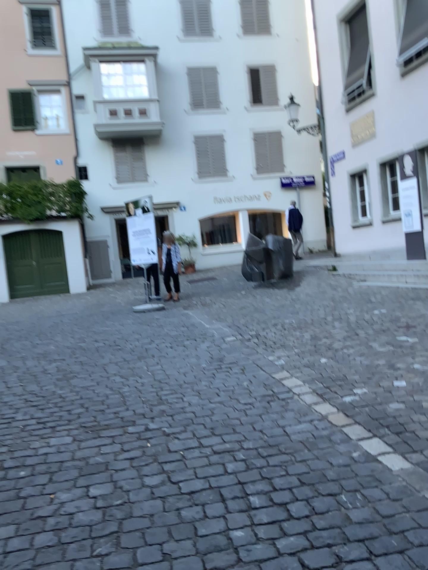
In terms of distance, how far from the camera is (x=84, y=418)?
3.48 m

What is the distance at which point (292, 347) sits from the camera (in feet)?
16.1

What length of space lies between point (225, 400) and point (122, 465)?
112 cm

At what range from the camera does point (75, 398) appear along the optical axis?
395 centimetres

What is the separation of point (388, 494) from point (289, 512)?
0.48 m

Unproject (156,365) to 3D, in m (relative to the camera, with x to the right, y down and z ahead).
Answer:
(-0.58, 0.87, 4.78)

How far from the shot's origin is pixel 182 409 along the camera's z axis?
3506 millimetres

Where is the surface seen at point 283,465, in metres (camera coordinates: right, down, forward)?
(0.38, 1.01, 2.55)

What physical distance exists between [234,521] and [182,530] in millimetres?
231

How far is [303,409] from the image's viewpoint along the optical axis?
3.29m

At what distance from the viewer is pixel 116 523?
2.16 metres

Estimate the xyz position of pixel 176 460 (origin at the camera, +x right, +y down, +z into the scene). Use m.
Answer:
(-0.21, 1.04, 2.70)

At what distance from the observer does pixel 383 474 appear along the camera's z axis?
2379 millimetres

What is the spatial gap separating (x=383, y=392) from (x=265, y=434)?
103cm

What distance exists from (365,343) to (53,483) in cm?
320

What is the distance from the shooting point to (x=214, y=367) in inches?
179

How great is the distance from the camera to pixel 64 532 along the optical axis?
213cm
